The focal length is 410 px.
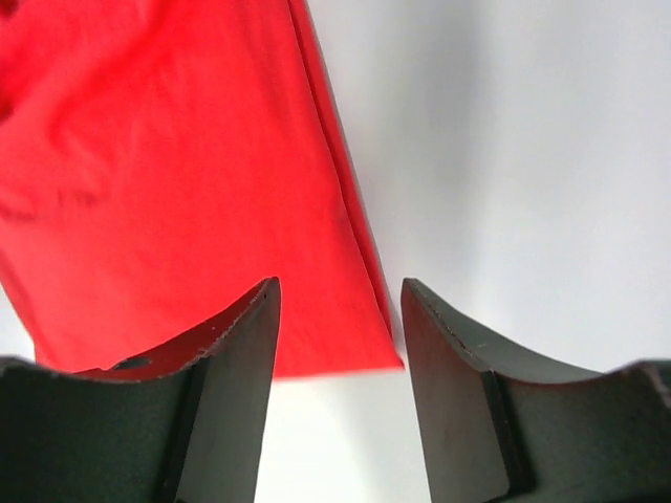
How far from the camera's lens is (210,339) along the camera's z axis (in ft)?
0.286

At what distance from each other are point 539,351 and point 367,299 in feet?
0.284

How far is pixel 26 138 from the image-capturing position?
25.0 cm

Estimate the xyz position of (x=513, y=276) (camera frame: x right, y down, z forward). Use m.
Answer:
(0.079, 0.010, 0.188)

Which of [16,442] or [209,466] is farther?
[209,466]

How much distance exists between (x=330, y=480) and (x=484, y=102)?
0.255 meters

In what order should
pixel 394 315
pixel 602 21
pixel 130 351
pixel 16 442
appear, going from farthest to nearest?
pixel 130 351 → pixel 394 315 → pixel 602 21 → pixel 16 442

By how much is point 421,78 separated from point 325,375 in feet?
0.553

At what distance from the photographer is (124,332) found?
0.292 m

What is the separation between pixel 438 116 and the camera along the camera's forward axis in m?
0.175

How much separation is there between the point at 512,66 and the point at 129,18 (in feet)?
0.594

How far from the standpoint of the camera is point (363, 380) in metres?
0.240

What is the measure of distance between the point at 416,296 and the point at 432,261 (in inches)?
3.31

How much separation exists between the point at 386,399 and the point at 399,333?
0.165 feet

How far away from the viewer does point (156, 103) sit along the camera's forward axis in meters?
0.212

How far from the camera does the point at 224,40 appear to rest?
0.189 meters

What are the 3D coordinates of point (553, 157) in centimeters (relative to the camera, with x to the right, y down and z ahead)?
(8.6, -3.9, 16.5)

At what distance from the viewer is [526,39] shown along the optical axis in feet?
0.507

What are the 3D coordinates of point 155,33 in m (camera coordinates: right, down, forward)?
(-0.091, -0.109, 0.200)

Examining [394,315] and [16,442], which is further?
[394,315]

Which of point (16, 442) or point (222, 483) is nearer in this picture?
point (16, 442)

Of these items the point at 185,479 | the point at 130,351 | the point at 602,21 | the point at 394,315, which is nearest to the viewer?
the point at 185,479

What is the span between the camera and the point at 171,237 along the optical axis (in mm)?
241
